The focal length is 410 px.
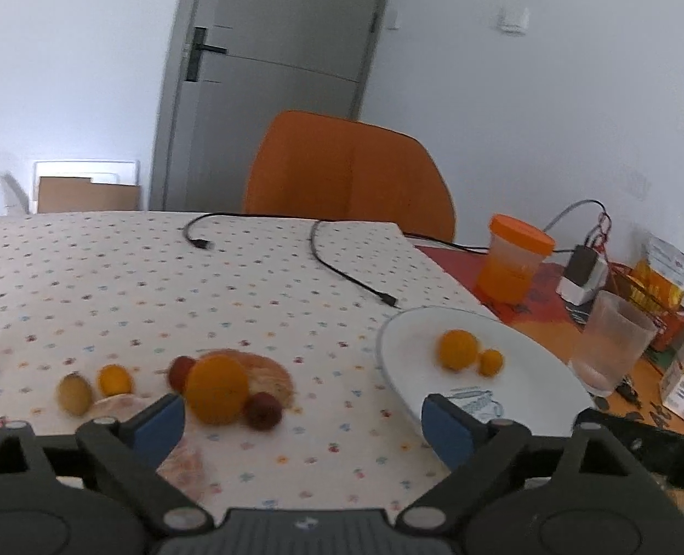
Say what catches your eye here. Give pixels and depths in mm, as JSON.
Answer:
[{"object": "orange chair", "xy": [348, 173], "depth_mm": 876}, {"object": "small orange fruit", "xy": [114, 381], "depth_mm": 227}]

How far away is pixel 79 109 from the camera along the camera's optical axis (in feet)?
4.327

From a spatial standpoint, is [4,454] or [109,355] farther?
[109,355]

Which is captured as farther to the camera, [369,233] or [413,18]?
[413,18]

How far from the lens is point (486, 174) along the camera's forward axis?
3.932 ft

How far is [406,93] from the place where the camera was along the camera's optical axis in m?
1.535

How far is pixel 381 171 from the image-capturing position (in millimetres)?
896

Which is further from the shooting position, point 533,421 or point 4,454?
point 533,421

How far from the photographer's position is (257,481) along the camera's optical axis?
0.701 feet

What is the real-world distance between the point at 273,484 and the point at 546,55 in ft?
4.006

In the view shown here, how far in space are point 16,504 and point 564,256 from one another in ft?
3.630

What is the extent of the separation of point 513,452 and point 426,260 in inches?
21.64

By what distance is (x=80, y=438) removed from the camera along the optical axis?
0.074m

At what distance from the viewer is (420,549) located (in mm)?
50

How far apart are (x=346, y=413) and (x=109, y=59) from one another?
168.5 centimetres

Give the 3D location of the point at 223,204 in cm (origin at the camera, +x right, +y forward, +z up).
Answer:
(-53.7, 179.2, 33.9)

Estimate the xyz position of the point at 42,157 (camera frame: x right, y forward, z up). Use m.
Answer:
(-1.243, 1.326, 0.534)

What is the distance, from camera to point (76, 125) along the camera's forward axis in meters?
1.343
